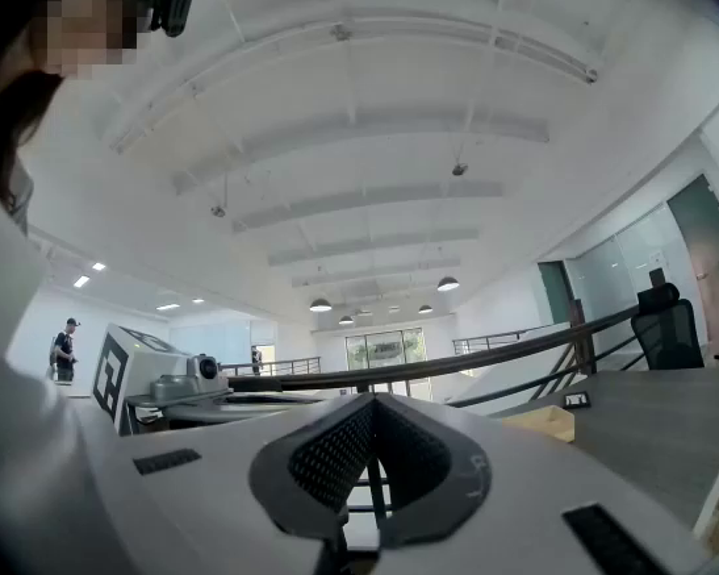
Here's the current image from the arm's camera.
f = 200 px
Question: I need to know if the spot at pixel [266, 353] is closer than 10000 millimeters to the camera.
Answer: Yes

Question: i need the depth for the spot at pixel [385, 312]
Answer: 703.0 centimeters

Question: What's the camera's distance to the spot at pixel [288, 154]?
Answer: 249.6 centimeters

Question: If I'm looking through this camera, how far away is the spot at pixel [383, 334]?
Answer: 693.0 centimeters

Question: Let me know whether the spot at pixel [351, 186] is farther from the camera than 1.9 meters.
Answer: Yes

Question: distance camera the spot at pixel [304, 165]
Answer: 272.7 centimeters

